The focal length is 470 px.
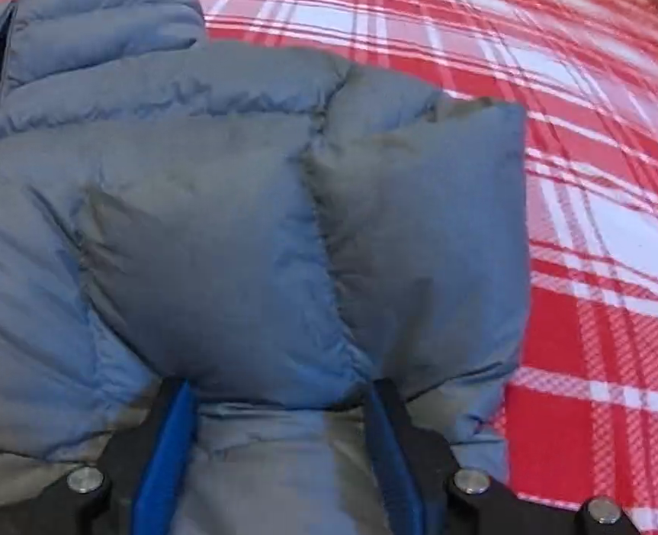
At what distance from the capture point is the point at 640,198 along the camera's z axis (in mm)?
205

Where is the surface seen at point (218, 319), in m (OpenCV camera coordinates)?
(-0.025, 0.012, 0.103)

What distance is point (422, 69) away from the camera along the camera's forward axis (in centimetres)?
26.4

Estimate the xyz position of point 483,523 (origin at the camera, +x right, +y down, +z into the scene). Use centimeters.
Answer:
(2.6, 4.1, 6.5)

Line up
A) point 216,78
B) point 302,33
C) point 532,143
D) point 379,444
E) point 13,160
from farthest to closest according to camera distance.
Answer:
point 302,33
point 532,143
point 216,78
point 13,160
point 379,444

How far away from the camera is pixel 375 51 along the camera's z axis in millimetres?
275

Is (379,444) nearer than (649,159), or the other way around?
(379,444)

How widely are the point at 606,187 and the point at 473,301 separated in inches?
5.95

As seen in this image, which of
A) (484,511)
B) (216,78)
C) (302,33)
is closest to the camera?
(484,511)

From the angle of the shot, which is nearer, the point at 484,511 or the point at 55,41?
the point at 484,511

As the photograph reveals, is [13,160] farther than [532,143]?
No

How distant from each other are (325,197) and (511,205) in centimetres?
5.6

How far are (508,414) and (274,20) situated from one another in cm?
29.0

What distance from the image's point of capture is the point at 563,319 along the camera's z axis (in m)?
0.151

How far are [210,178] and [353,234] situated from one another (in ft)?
0.125

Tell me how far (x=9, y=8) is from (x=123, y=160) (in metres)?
0.176

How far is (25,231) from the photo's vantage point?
0.344ft

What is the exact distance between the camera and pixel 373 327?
0.360 ft

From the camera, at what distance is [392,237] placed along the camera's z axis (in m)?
0.111

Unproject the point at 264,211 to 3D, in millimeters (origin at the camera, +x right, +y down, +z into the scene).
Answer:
(-15, -13, 109)

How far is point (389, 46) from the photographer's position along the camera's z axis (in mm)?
283

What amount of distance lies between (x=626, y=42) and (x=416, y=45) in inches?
13.30

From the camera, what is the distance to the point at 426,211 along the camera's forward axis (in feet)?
0.376
